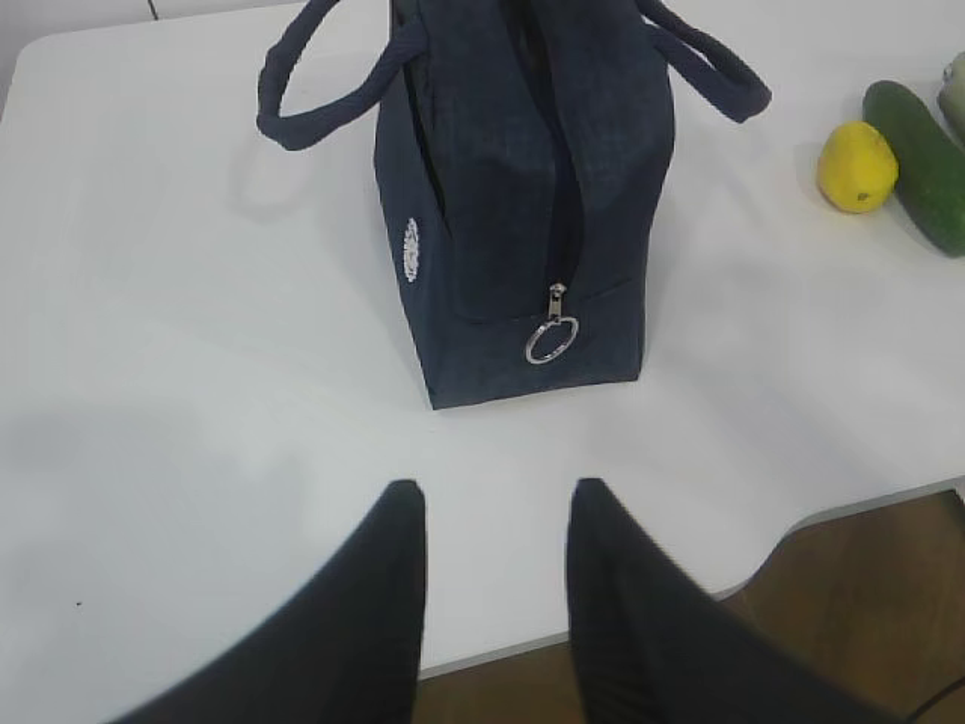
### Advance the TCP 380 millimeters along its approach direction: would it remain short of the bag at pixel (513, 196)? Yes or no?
No.

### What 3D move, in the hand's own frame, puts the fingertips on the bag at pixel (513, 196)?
9 millimeters to the right / 21 millimeters up / 205 millimeters forward.

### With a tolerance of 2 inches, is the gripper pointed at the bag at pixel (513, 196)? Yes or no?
Yes.

